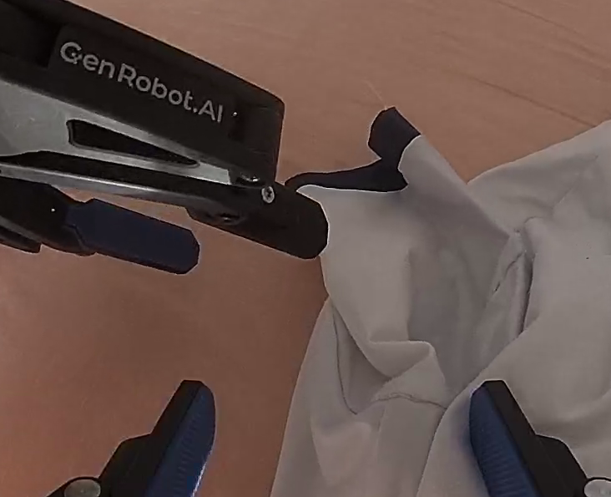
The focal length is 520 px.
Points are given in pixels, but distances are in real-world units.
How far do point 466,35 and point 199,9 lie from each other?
20.3 cm

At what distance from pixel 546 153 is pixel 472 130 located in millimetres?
63

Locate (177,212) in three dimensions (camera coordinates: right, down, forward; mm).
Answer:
(-64, -18, 251)

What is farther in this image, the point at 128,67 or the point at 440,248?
the point at 440,248

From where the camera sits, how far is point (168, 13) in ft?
1.207

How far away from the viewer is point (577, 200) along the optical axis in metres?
0.196

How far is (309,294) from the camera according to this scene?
0.220m

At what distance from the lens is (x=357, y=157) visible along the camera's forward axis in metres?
0.265

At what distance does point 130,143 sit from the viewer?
93mm

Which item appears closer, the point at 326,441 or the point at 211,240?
the point at 326,441

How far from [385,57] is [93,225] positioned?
0.724 ft

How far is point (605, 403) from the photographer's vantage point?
0.414 ft

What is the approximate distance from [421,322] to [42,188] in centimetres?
13.8

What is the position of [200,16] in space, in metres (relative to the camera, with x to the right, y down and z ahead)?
(-0.082, -0.177, 0.361)

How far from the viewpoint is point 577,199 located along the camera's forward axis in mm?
196

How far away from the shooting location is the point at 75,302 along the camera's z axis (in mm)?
226

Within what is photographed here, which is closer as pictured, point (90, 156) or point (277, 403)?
point (90, 156)
